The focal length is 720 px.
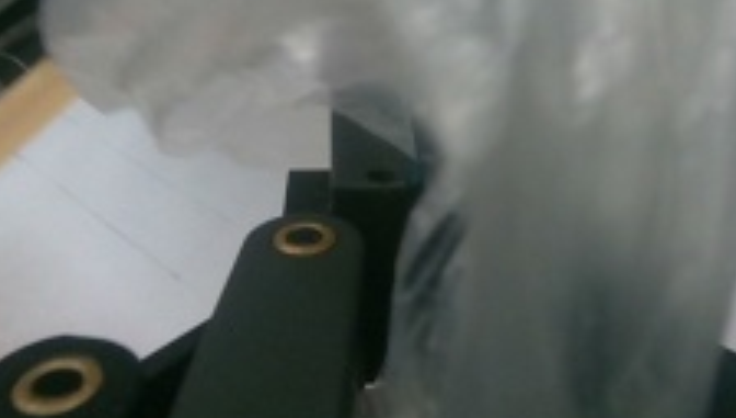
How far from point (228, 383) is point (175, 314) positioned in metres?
0.217

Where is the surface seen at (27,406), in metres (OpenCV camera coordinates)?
(-0.029, 0.017, 0.060)

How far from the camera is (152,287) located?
0.279 meters

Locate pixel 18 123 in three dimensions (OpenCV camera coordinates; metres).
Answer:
(-0.202, -0.049, 0.404)

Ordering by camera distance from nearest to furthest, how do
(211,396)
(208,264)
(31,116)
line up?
1. (211,396)
2. (208,264)
3. (31,116)

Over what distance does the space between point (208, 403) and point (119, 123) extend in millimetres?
322

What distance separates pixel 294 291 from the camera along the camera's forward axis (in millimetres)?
73

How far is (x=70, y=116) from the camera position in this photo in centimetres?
37.1

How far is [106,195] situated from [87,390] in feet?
0.910

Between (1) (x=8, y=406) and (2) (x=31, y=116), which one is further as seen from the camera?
(2) (x=31, y=116)

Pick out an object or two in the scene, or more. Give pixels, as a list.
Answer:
- film (576,192)

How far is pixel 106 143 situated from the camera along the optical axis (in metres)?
0.347

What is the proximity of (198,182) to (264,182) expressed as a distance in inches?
1.31

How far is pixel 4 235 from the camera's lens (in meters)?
0.328

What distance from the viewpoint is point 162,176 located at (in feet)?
1.047

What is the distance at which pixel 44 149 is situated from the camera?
14.19 inches

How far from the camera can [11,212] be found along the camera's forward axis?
0.338 metres

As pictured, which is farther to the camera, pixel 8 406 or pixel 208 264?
pixel 208 264
